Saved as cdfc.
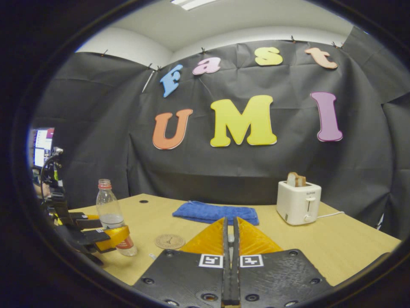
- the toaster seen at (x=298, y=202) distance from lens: 340 mm
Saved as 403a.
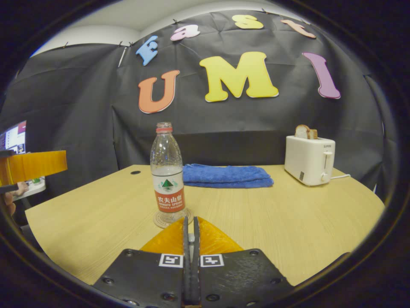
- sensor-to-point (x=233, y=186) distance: 422 mm
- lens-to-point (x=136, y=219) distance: 254 mm
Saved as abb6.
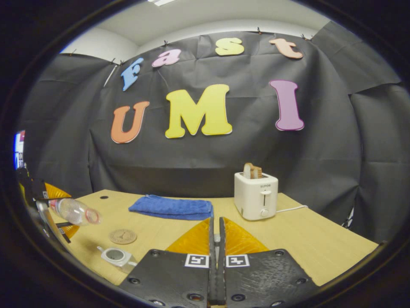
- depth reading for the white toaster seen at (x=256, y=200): 384 mm
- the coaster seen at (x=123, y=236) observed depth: 288 mm
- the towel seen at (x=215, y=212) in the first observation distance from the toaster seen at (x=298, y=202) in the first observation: 337 mm
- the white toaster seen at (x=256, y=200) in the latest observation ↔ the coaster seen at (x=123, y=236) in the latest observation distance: 442 mm
